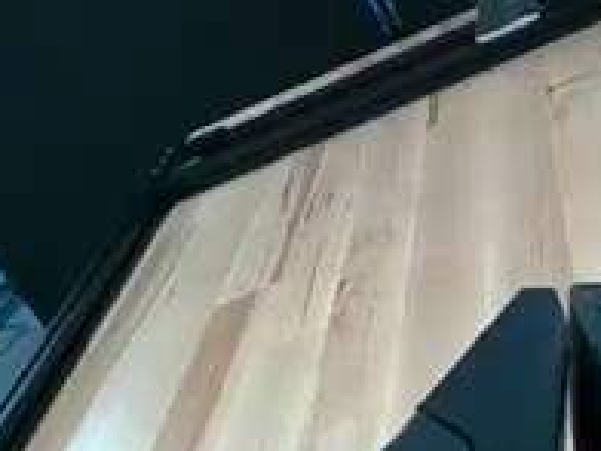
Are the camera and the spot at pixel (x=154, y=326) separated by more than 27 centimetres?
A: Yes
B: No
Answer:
A
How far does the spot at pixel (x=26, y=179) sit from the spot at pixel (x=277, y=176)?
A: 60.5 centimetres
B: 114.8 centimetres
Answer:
B
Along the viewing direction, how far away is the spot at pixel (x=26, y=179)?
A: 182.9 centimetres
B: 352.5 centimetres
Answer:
A
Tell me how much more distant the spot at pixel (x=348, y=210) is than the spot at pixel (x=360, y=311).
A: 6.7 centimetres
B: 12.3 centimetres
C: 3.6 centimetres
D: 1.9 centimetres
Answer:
B
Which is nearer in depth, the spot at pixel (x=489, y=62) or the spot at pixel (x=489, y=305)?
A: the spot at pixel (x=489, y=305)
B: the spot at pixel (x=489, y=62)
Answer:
A
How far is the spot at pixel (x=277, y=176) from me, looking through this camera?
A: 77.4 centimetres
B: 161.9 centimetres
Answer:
A
